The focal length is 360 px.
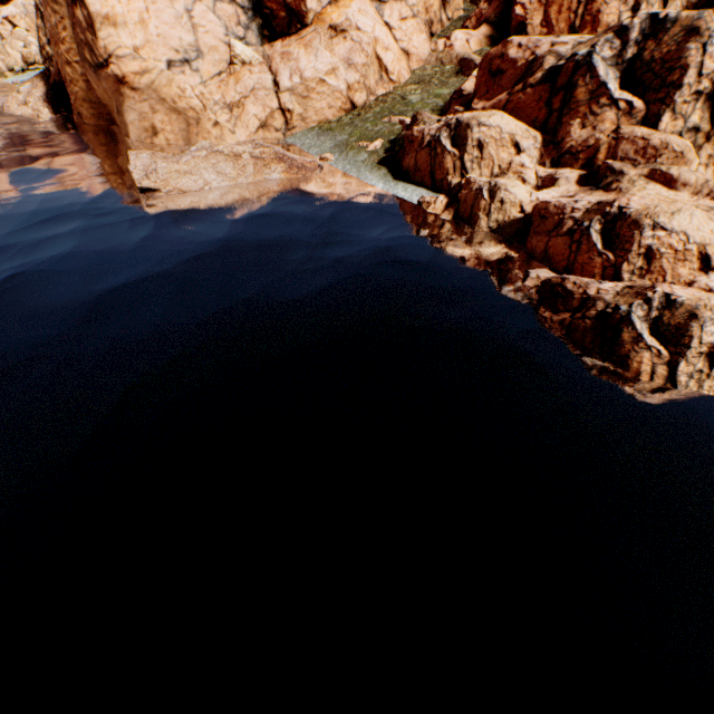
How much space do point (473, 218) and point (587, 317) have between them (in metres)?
9.85

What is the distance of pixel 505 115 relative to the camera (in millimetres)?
21531

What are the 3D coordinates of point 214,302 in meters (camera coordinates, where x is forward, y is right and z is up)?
(13.88, -5.53, 2.10)

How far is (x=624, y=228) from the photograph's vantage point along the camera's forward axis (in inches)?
571

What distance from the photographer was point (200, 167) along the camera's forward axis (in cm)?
2319

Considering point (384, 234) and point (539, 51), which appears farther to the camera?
point (539, 51)

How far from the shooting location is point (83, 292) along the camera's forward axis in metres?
14.1

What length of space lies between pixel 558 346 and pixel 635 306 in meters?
2.67

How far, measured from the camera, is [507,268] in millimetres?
16797

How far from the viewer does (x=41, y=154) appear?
92.7ft

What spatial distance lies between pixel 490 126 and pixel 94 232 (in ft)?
74.3

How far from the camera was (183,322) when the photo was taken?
12.9 m

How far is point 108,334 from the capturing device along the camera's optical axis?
12.3 m

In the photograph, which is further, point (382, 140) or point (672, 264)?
point (382, 140)

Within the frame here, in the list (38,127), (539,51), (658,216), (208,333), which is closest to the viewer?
(208,333)

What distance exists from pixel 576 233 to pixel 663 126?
8529 millimetres

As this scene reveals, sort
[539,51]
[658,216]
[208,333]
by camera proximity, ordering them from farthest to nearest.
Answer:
[539,51] > [658,216] > [208,333]

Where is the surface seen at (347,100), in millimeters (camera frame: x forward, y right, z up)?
(35000, -930, 25102)

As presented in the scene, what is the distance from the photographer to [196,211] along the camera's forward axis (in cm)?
2069

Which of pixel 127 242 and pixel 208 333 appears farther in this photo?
pixel 127 242

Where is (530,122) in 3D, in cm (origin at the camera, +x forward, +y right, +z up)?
(2159, 1049, 1420)

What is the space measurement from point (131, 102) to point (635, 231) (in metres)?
39.0

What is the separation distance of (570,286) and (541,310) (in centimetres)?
131
